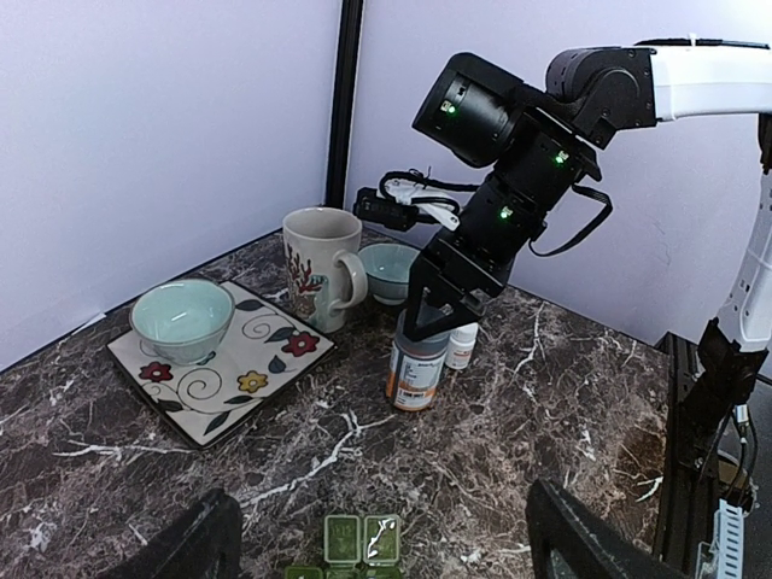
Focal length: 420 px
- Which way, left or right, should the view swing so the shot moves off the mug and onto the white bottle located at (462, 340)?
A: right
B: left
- A: right
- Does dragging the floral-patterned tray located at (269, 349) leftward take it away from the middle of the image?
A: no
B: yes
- B: yes
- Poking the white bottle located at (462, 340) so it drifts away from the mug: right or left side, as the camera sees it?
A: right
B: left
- B: left
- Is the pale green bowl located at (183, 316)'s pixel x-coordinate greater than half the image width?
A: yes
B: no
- B: no
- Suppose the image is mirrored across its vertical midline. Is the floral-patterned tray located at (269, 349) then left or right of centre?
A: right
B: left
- A: right
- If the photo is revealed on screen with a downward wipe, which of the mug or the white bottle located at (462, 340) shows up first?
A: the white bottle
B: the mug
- B: the mug
